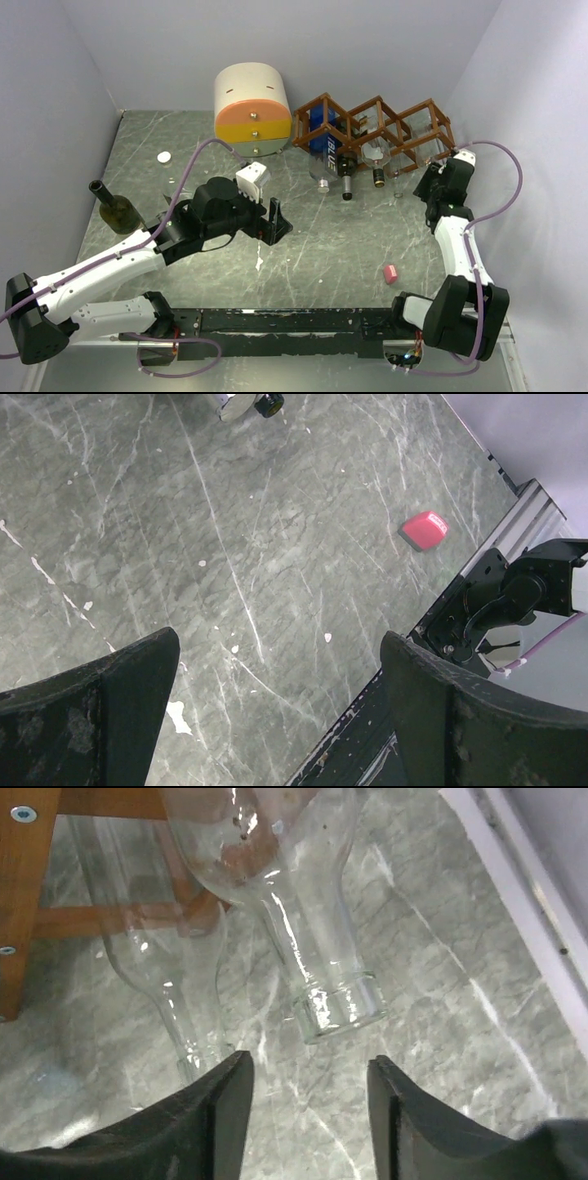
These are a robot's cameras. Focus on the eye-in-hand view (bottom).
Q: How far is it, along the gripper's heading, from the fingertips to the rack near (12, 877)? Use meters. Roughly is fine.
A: 0.07 m along the approach axis.
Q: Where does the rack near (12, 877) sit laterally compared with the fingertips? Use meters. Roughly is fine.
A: Looks like 0.12 m to the left.
